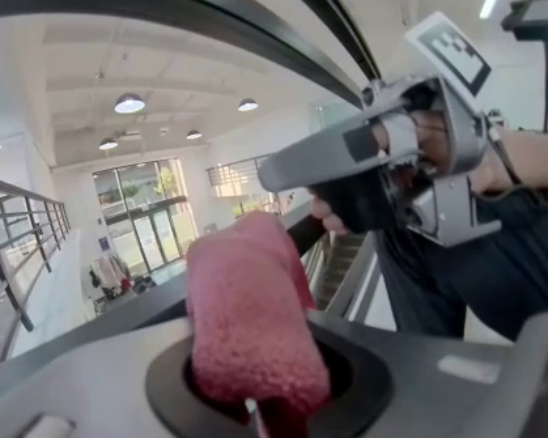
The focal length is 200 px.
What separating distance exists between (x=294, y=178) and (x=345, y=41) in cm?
54.8

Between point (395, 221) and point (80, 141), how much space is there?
23.787ft

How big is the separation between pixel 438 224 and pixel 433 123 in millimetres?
69

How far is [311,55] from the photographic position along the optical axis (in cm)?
17.7

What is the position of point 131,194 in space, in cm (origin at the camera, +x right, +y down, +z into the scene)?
(-479.1, -80.4, 563.4)

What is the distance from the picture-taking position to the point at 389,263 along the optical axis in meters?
0.252

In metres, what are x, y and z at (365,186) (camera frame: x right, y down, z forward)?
(0.071, -0.025, 0.146)

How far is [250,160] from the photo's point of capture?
21.390 feet

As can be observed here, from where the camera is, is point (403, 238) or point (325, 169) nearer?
point (325, 169)

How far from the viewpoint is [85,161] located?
4.242 m

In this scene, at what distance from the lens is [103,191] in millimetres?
4987

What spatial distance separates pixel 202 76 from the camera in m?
3.955

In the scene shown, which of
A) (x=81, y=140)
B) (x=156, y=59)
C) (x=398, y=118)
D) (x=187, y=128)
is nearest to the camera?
(x=398, y=118)

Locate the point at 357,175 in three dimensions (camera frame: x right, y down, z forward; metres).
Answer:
(0.063, -0.032, 0.142)

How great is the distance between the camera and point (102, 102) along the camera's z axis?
317.9 centimetres

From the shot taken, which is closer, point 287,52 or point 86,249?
point 287,52

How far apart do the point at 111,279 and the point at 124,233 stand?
158.3 centimetres

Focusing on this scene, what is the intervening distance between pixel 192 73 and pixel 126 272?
6.295 m

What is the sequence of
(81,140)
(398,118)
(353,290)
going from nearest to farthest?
(398,118)
(353,290)
(81,140)

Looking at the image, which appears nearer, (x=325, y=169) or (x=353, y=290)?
(x=325, y=169)

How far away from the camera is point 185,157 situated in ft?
21.445

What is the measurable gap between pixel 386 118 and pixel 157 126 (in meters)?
7.252

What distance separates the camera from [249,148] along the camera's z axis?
643.8cm
